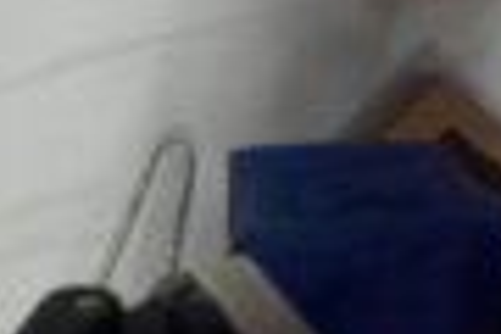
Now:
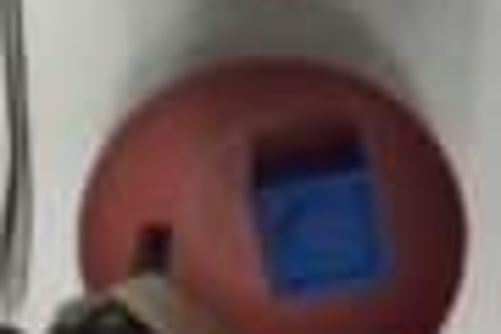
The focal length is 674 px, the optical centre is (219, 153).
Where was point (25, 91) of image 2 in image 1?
out of view
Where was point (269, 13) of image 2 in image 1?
out of view
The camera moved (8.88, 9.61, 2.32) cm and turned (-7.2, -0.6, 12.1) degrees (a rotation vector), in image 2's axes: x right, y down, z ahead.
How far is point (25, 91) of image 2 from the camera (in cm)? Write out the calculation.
Match in image 1: out of view, so can't triangulate
Depth by eye ≈ 34.2 cm
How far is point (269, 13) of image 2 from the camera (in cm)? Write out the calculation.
Match in image 1: out of view, so can't triangulate
Depth by eye ≈ 33.2 cm
